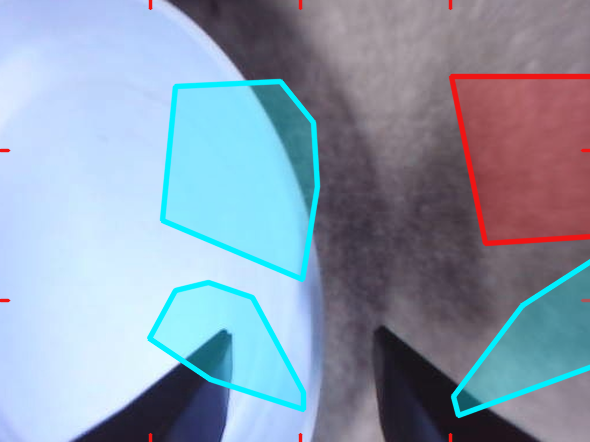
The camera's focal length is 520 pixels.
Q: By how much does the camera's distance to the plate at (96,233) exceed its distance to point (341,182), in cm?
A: 4.0
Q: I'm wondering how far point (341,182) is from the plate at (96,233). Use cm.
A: 9.3
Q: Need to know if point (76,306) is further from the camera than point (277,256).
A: Yes.
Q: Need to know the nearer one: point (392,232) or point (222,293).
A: point (392,232)
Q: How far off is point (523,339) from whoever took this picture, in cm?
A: 12.8
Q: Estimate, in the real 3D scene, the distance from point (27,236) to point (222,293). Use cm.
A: 8.8
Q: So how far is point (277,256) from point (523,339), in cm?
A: 6.9
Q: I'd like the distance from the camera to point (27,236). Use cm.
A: 20.1
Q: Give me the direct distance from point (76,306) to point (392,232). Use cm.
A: 12.0
